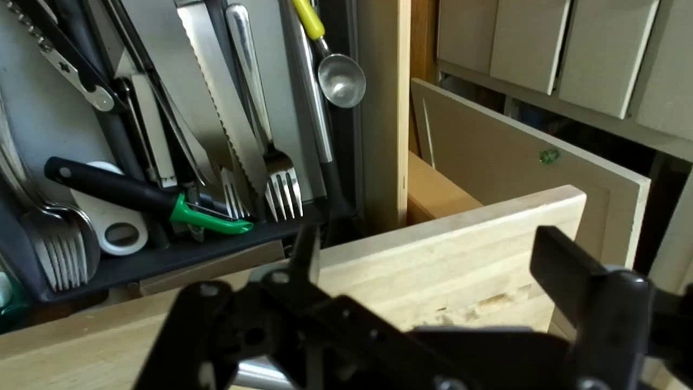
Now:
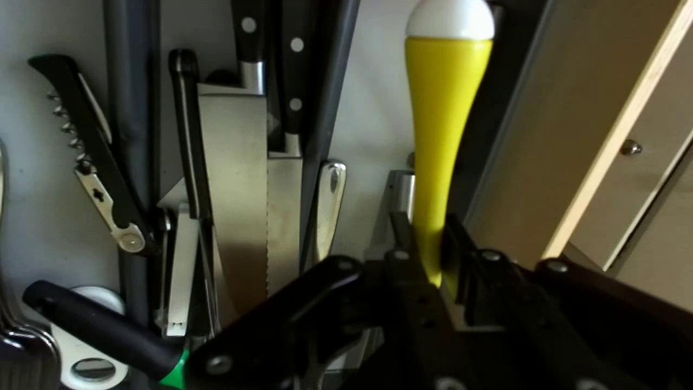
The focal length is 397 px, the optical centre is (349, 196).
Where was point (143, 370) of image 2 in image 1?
[155, 217]
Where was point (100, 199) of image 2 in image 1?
[67, 70]
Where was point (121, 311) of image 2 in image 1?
[122, 175]
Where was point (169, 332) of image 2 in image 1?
[164, 185]
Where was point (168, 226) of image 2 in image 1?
[127, 89]
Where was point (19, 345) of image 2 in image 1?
[58, 216]
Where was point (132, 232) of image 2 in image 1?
[100, 93]
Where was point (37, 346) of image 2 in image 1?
[72, 217]
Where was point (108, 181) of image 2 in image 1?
[66, 54]
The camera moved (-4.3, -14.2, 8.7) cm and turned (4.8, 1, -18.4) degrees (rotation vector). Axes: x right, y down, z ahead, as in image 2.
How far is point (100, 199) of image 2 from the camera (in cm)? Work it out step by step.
In image 1: (67, 70)
Lens distortion: small
Corrected for the turn = (67, 70) rotated by (-4.8, -1, 18.4) degrees = (114, 23)
Shift in y = 23 - 199 = -176 px
Pixels from centre = 23 - 196 = -173 px
Depth = (focal length * move down - pixels from centre * move ahead) / shift = (397 * (-14.2) - (-173) * 8.7) / (-176) = (-5637.4 - (-1505.1)) / (-176) = -4132.3 / (-176) = 23.5 cm
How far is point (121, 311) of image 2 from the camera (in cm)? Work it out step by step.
In image 1: (122, 175)
Lens distortion: small
Corrected for the turn = (122, 175) rotated by (-4.8, -1, 18.4) degrees = (128, 136)
Shift in y = 136 - 311 = -175 px
Pixels from centre = 136 - 196 = -60 px
Depth = (focal length * move down - pixels from centre * move ahead) / shift = (397 * (-14.2) - (-60) * 8.7) / (-175) = (-5637.4 - (-522)) / (-175) = -5115.4 / (-175) = 29.2 cm
